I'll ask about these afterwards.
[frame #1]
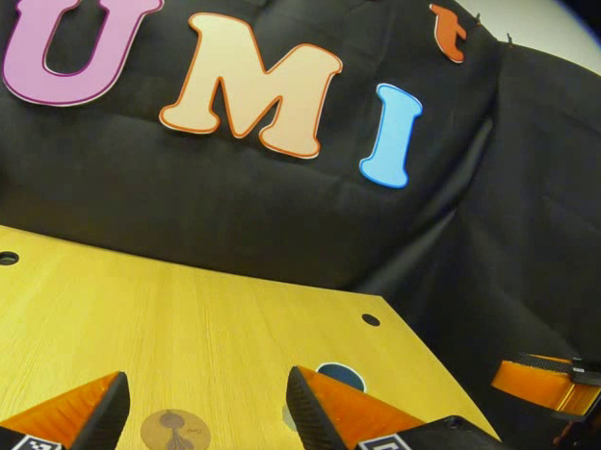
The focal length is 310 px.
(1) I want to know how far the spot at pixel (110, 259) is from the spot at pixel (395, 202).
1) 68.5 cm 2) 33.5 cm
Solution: 1
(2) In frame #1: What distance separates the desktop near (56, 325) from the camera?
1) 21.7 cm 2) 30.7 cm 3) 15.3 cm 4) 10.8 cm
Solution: 2
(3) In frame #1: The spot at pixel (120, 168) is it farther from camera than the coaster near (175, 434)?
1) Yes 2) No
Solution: 1
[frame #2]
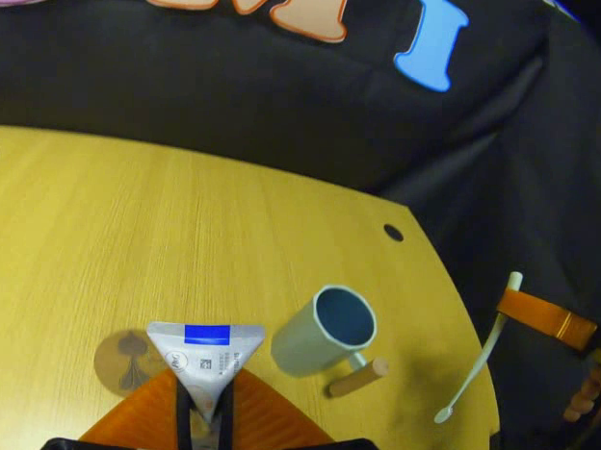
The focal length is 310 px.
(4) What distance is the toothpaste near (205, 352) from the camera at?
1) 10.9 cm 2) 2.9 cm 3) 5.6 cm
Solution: 1
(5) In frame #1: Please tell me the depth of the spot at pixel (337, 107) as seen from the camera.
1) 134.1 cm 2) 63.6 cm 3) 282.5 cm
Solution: 2
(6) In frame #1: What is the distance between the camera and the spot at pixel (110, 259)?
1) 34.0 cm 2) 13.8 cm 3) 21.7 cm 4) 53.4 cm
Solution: 4
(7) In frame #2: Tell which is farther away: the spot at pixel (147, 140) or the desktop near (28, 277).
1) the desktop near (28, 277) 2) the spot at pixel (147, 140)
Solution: 2
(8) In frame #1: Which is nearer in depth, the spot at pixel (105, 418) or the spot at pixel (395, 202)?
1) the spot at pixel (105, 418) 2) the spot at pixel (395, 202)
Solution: 1
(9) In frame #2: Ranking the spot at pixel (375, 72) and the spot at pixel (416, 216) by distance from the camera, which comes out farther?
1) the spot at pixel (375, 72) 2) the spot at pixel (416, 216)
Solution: 2
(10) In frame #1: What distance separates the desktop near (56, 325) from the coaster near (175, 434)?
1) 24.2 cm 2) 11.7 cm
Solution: 1
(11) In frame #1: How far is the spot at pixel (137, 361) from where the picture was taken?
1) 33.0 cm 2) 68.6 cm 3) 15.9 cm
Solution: 1
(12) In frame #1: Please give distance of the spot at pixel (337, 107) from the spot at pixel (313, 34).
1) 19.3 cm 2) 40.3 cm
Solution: 1
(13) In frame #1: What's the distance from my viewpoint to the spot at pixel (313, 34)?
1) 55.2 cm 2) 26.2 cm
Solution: 1
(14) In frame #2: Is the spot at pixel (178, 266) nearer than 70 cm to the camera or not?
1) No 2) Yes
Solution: 2
